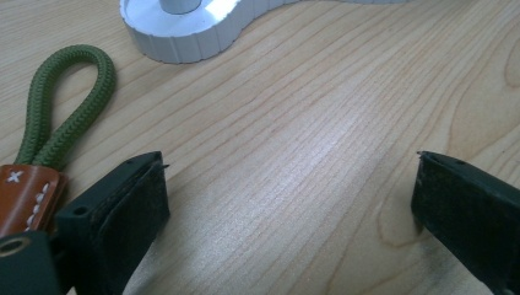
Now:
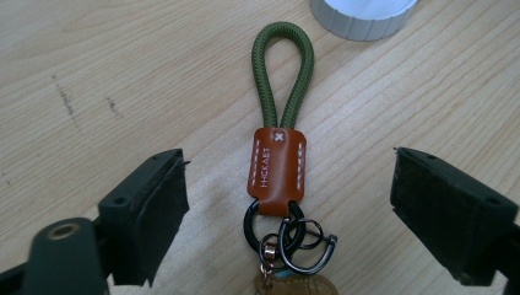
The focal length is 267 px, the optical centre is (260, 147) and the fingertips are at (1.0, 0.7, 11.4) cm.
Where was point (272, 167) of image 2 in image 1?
out of view
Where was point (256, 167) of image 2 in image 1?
out of view
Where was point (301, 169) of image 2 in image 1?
[34, 218]
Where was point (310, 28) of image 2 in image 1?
[125, 53]
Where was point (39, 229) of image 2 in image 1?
out of view
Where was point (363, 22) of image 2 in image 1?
[163, 40]
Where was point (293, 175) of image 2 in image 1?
[20, 226]
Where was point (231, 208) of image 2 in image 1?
out of view
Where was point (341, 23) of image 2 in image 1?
[146, 44]
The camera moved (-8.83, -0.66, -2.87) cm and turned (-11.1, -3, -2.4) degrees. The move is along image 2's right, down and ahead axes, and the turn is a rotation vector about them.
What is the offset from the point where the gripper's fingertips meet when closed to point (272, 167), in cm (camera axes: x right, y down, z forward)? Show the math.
Same point in image 1: out of view, so can't triangulate
Estimated depth ≈ 12.1 cm
Right of the camera = (x - centre x) × depth / focal length = (272 - 260) × 12.1 / 267 = 0.5 cm
Down from the camera = (y - centre y) × depth / focal length = (167 - 147) × 12.1 / 267 = 0.9 cm
Offset = (right, down, depth) - fingertips = (0.5, 0.9, 12.1) - (1.0, 0.7, 11.4) = (-0.5, 0.2, 0.7) cm
If I closed now, would that point be between the fingertips? maybe
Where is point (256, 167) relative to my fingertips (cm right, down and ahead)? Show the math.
Same point in image 1: out of view, so can't triangulate
Estimated depth ≈ 12.3 cm
Right of the camera = (x - centre x) × depth / focal length = (256 - 260) × 12.3 / 267 = -0.2 cm
Down from the camera = (y - centre y) × depth / focal length = (167 - 147) × 12.3 / 267 = 0.9 cm
Offset = (right, down, depth) - fingertips = (-0.2, 0.9, 12.3) - (1.0, 0.7, 11.4) = (-1.2, 0.2, 0.9) cm
If I closed now, would that point be between the fingertips? maybe
